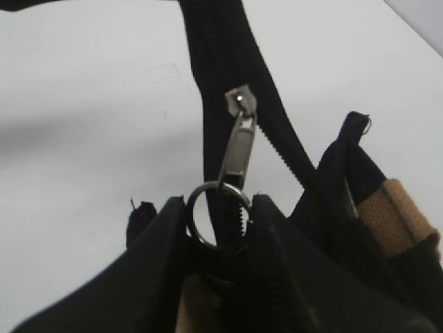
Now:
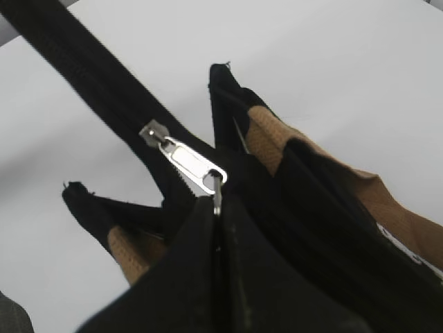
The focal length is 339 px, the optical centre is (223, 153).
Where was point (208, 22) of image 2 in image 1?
[275, 51]
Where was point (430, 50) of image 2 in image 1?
out of view
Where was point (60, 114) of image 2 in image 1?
[98, 91]
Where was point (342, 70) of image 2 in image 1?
[402, 144]
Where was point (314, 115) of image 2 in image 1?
hidden
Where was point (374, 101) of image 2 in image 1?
[429, 188]
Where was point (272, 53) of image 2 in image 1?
[334, 104]
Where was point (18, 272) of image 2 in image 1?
[2, 245]
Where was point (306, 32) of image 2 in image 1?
[373, 94]
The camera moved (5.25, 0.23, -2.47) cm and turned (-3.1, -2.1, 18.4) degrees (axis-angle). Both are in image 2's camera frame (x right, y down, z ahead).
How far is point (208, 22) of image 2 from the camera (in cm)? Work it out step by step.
Match in image 1: (275, 51)
Lens distortion: small
Corrected for the turn = (275, 51) rotated by (3.1, 2.1, -18.4) degrees = (250, 17)
Disparity in x = 250 − 208 = 42 px
Pixels from centre = 250 − 223 = 27 px
Depth = (focal length × move right − pixels from centre × move ahead) / disparity = (339 × 5.25 − 27 × (-2.47)) / 42 = (1779.75 − (-66.69)) / 42 = 1846.44 / 42 = 44.0 cm
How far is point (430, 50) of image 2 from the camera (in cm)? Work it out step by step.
Match in image 1: out of view, so can't triangulate
Depth by eye ≈ 34.5 cm
